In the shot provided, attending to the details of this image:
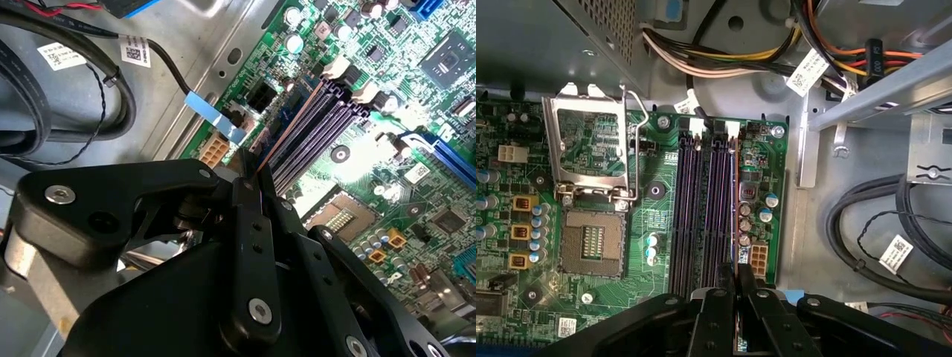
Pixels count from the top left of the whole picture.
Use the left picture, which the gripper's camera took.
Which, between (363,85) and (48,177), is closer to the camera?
(48,177)

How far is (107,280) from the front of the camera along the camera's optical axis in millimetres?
66

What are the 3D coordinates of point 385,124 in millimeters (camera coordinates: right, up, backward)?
(88, 31, -172)

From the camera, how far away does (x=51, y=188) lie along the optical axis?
6.8cm

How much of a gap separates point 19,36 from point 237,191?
0.484ft

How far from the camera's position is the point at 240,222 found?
0.296 feet

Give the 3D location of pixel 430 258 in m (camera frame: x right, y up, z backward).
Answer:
(0.154, -0.064, -0.233)

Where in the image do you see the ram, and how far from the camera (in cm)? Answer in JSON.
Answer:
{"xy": [291, 125], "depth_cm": 15.3}

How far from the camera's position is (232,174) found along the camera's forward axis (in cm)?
13.2

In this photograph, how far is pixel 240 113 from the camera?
0.160 meters

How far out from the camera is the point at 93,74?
169mm

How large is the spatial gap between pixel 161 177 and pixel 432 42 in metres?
0.153

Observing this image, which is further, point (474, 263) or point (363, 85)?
point (474, 263)

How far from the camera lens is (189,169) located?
0.354 feet

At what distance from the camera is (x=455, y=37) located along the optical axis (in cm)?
14.8

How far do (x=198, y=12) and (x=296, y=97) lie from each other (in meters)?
0.069

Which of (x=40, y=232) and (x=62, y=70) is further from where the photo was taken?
(x=62, y=70)
